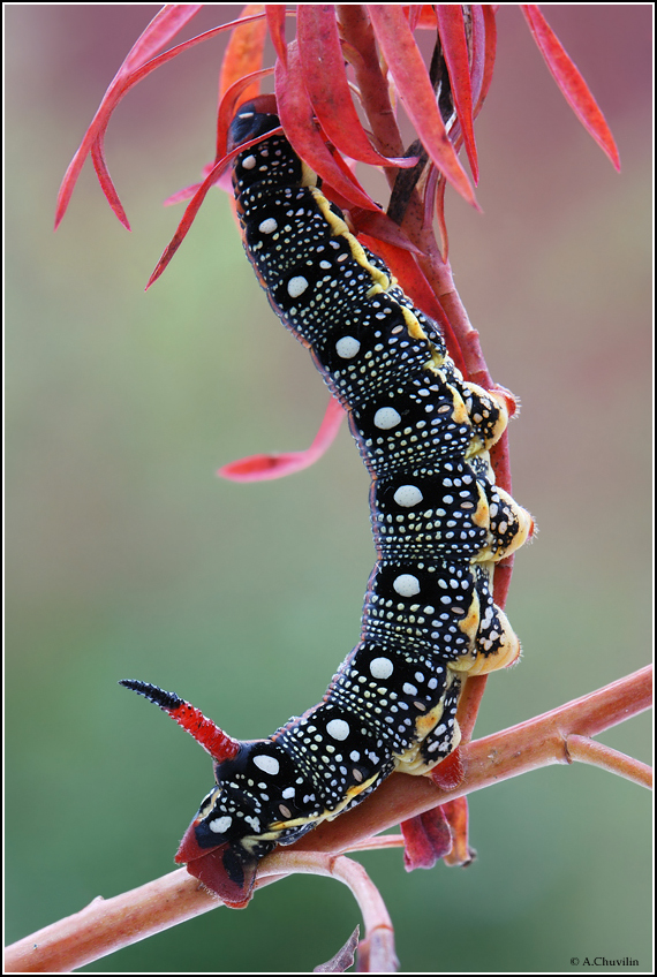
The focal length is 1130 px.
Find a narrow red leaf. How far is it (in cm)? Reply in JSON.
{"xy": [113, 101], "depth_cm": 9.1}
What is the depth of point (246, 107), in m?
0.098
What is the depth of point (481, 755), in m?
0.094
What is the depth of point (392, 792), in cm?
9.6
